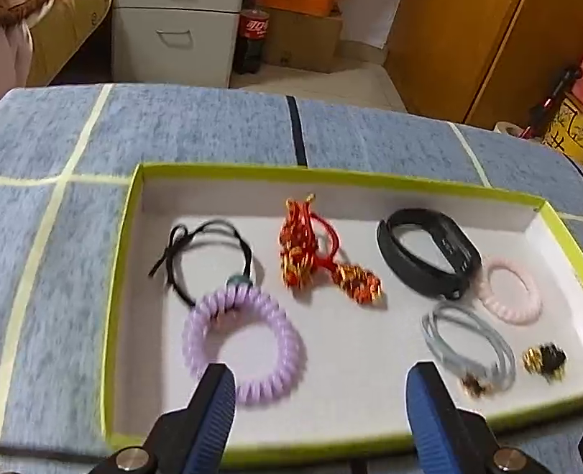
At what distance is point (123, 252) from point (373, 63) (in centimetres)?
178.8

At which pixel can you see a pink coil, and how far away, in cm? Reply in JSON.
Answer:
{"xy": [512, 290], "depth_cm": 25.4}

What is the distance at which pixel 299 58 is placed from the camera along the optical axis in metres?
1.532

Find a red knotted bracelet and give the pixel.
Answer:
(318, 254)

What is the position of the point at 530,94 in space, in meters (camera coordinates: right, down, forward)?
(0.617, -0.382, 0.995)

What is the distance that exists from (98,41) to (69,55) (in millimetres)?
353

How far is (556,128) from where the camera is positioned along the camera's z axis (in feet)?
3.257

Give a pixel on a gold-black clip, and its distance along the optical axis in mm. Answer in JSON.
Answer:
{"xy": [545, 360], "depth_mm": 208}

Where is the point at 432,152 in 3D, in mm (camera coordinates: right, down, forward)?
(115, -71, 347)

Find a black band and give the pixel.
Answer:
[430, 250]

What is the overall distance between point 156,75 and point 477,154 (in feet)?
3.847

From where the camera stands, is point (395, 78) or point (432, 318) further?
point (395, 78)

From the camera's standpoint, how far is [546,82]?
962 mm

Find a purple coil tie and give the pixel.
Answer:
(244,344)

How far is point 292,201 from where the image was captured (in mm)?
241

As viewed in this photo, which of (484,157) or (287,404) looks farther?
(484,157)

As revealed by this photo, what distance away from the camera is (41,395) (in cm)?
16.0

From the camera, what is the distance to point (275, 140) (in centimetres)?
31.7

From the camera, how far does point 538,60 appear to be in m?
0.923

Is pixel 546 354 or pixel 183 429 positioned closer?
pixel 183 429

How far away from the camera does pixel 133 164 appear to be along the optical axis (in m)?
0.270

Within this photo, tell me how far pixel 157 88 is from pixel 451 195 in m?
0.245

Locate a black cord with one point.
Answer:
[210,254]
